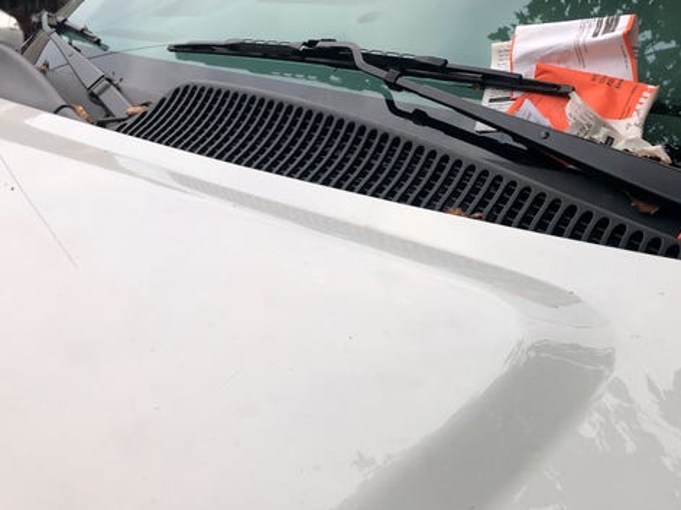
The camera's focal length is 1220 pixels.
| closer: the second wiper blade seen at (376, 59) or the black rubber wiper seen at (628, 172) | the black rubber wiper |
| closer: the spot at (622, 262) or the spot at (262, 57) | the spot at (622, 262) |
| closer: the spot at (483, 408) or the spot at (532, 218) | the spot at (483, 408) |
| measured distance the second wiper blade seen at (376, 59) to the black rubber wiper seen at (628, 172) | 38 centimeters |
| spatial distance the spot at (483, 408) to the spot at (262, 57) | 77 centimeters |
